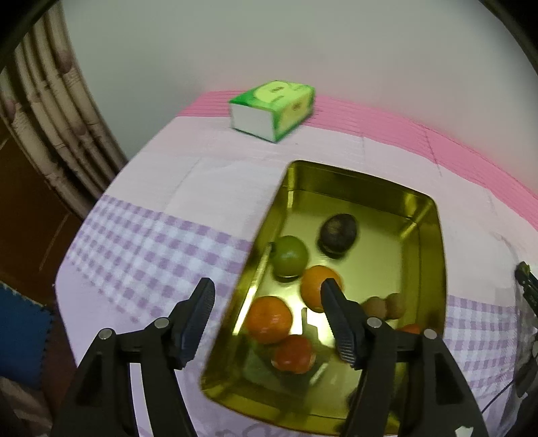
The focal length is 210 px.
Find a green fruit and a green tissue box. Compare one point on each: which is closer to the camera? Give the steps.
Green fruit: pixel (288, 257), depth ≈ 17.6 cm
Green tissue box: pixel (268, 111), depth ≈ 27.1 cm
Depths: 17.6 < 27.1
Closer to the camera: green fruit
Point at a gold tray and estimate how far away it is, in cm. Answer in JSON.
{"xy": [396, 252], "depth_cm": 19.9}
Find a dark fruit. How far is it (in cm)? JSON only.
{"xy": [339, 231], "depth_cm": 19.0}
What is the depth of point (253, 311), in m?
0.153
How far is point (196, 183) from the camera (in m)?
0.276
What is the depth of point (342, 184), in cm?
22.0
